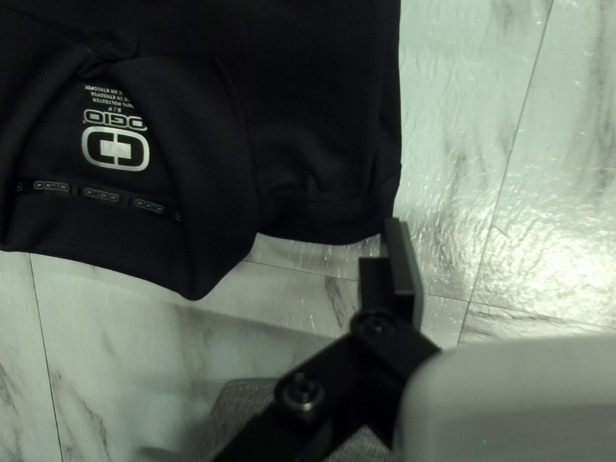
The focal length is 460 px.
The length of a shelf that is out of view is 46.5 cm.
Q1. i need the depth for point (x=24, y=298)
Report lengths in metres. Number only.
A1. 0.362

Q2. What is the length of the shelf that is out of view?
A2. The shelf is 46.5 cm long.

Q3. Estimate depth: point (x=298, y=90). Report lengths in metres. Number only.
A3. 0.245

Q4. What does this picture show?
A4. It shows a black gripper next to a black OGIO collared shirt lying on a white and grey marble-patterned surface.

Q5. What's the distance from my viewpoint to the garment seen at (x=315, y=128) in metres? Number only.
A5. 0.249

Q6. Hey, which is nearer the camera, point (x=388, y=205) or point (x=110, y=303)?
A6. point (x=388, y=205)

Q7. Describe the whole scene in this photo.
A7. A black collared shirt with an OGIO label inside its neck lies on a pale, marble-patterned surface with thin seam lines. A black jointed gripper and a rounded white part reach in from the bottom of the view, close to the shirt's edge. A patch of grey textured material shows at the bottom, and light glares off the surface on the right.

